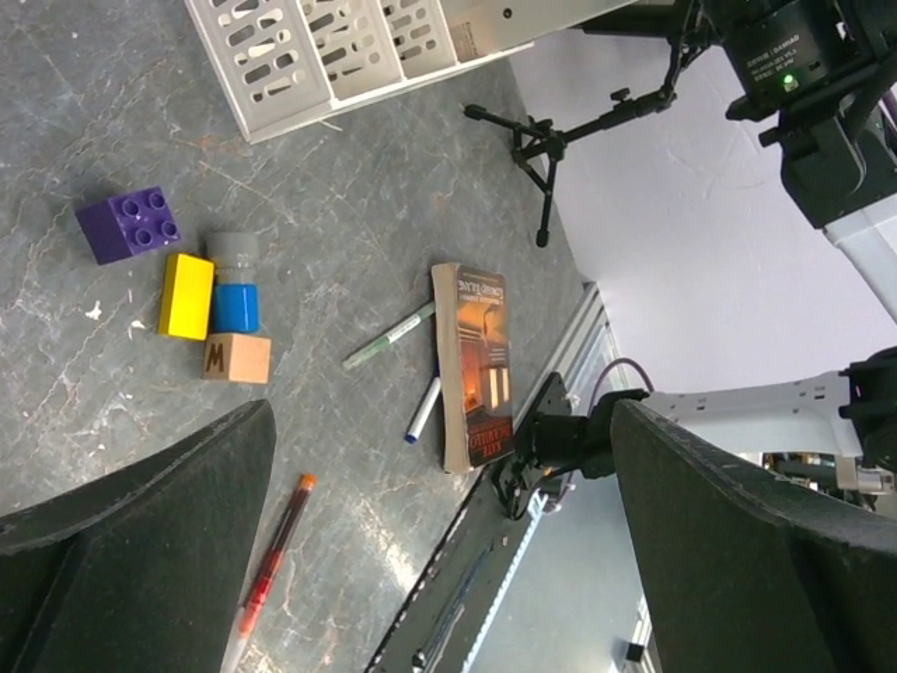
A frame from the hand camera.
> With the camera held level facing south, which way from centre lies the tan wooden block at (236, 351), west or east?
east
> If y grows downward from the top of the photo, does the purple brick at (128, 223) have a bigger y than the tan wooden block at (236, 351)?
no
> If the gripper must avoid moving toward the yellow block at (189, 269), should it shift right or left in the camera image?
right
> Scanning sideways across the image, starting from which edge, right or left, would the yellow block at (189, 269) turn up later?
right
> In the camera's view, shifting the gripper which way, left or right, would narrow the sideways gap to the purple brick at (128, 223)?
left
